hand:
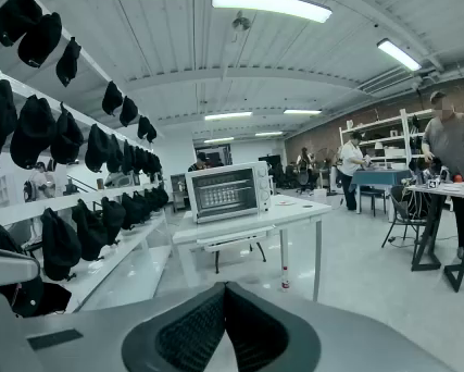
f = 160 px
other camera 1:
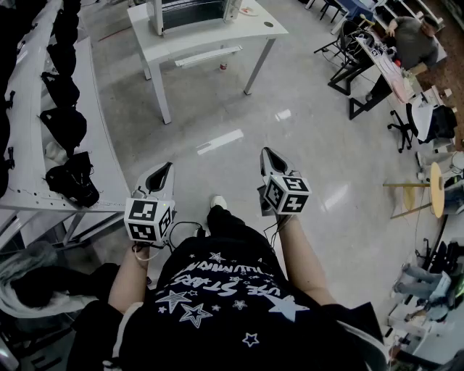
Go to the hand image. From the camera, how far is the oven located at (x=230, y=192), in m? 0.9
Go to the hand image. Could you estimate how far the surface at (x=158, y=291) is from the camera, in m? 1.3
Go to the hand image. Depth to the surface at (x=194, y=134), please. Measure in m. 5.1
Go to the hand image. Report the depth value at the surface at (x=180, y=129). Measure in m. 5.0
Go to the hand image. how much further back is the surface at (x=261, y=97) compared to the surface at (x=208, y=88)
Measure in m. 0.8
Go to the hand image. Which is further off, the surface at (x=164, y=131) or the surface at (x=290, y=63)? surface at (x=164, y=131)
